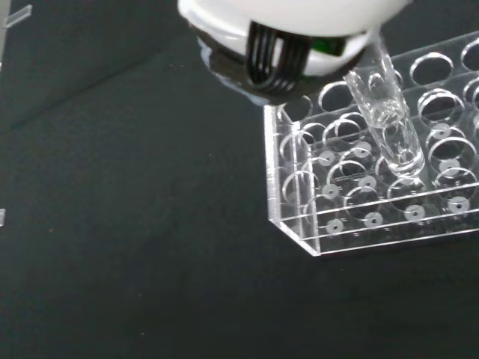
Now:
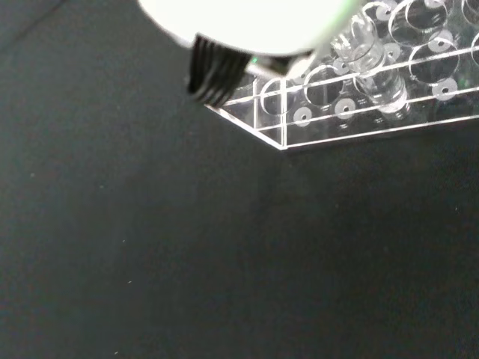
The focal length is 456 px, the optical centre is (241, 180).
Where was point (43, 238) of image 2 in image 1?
[56, 290]
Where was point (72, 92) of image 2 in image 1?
[98, 158]
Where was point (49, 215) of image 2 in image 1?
[64, 267]
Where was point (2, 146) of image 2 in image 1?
[21, 203]
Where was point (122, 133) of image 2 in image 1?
[145, 196]
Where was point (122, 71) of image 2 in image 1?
[149, 144]
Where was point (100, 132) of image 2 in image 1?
[124, 194]
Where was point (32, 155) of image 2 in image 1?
[52, 212]
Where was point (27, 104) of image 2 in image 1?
[51, 166]
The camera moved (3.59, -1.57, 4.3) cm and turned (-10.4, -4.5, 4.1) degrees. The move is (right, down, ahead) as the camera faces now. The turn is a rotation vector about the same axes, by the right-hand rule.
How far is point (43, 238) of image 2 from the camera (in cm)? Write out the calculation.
Same point in image 1: (56, 290)
Lens distortion: small
Without the rotation = (56, 290) rotated by (10.4, 4.5, -4.1) degrees = (106, 214)
Parallax in x = 106 - 43 = 63 px
Pixels from centre = 106 - 241 = -135 px
Depth = (focal length * move right - pixels from centre * move ahead) / parallax = (456 * 3.59 - (-135) * 4.3) / 63 = (1637.04 - (-580.5)) / 63 = 2217.54 / 63 = 35.2 cm
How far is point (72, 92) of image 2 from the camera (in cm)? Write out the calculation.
Same point in image 1: (98, 158)
Lens distortion: small
Without the rotation = (98, 158) rotated by (10.4, 4.5, -4.1) degrees = (130, 84)
Parallax in x = 130 - 72 = 58 px
Pixels from centre = 130 - 241 = -111 px
Depth = (focal length * move right - pixels from centre * move ahead) / parallax = (456 * 3.59 - (-111) * 4.3) / 58 = (1637.04 - (-477.3)) / 58 = 2114.34 / 58 = 36.5 cm
